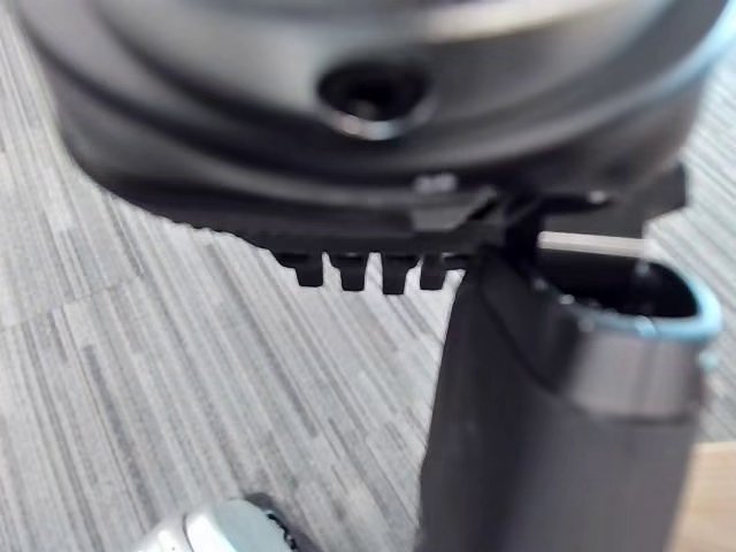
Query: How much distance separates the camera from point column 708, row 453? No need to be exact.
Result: 0.30 meters
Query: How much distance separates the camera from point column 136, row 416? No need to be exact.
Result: 0.53 meters
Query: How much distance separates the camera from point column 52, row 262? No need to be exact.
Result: 0.61 meters
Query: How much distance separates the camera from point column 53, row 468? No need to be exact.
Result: 0.48 meters
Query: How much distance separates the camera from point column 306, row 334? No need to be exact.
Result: 0.64 meters
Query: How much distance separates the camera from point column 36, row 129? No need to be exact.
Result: 0.72 meters
